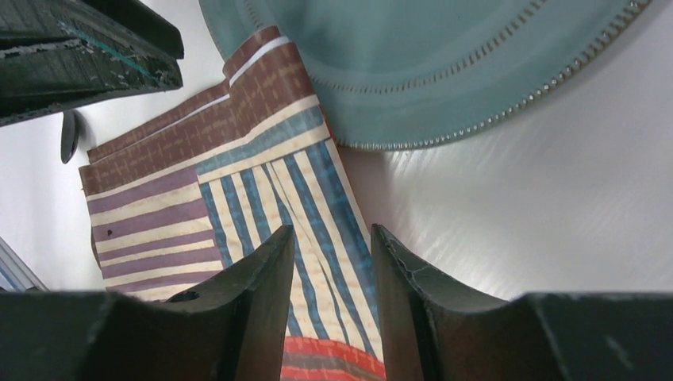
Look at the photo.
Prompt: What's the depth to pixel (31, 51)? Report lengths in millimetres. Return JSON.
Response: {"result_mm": 123}

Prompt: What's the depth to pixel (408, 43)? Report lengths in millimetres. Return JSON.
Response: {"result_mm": 155}

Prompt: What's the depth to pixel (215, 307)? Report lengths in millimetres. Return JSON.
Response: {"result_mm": 60}

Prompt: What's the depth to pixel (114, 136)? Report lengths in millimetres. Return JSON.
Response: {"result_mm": 302}

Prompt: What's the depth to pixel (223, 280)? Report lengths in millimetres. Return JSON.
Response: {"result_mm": 85}

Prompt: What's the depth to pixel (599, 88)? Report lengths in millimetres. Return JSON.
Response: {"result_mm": 131}

